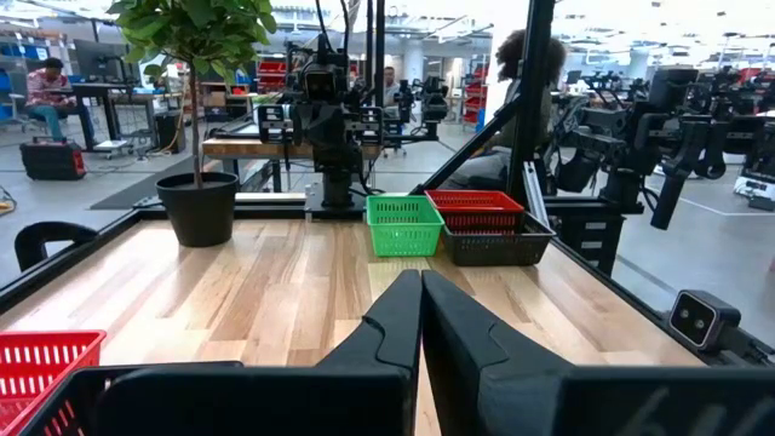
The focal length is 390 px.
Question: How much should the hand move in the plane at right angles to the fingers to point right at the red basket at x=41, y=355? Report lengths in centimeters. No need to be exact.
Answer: Left: 30 centimeters and down: 16 centimeters.

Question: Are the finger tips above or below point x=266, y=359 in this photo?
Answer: Above.

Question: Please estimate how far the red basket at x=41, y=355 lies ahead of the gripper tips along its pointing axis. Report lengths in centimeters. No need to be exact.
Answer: 17 centimeters.

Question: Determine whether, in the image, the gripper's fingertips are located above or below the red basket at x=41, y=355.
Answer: Above.

